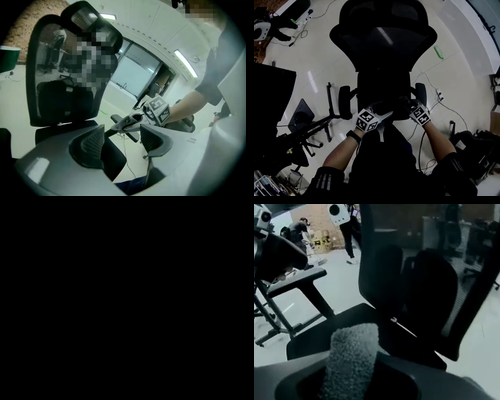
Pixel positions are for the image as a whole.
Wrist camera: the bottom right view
Prompt: What's the depth of pixel 329,249 in this frame in m? Round it.
Response: 3.5

Prompt: Estimate the real-world distance between pixel 384,249 and pixel 329,249. Use m. Round it.
Response: 3.8

Prompt: i need the depth for pixel 261,348
Use m. Round it.
Response: 0.8

Prompt: Okay, pixel 293,306 versus pixel 384,249: which one's closer to the camera?
Response: pixel 384,249

